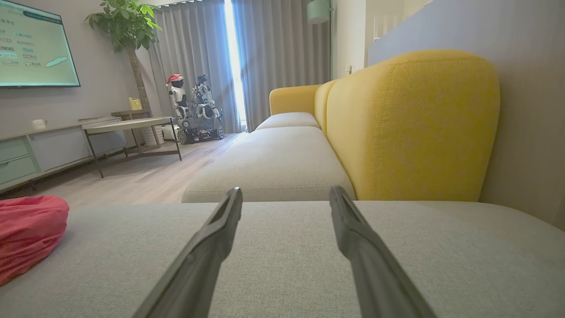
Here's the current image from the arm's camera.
Let me know how far beyond the spot at (347, 149) the spot at (278, 52) sits along the viewing direction.
A: 2.6 m
B: 5.7 m
A: 2.6 m
The spot at (254, 106) to the spot at (473, 215), how far?
A: 1.8 m
B: 3.7 m
B: 3.7 m
What's the distance from my viewpoint to the spot at (254, 106)?
A: 0.9 m
B: 3.7 m
C: 1.8 m
B: 3.7 m
Compare the depth of the spot at (473, 215) and the spot at (311, 51). Which is farther?
A: the spot at (473, 215)
B: the spot at (311, 51)
B: the spot at (311, 51)
I need to know if the spot at (211, 46) is closer than 1.5 m to the camera.
A: Yes
B: No
B: No
How far does the spot at (318, 118) lie from the point of view of this shot?
A: 7.9 m
B: 2.1 m
C: 1.1 m
D: 4.0 m
B: 2.1 m
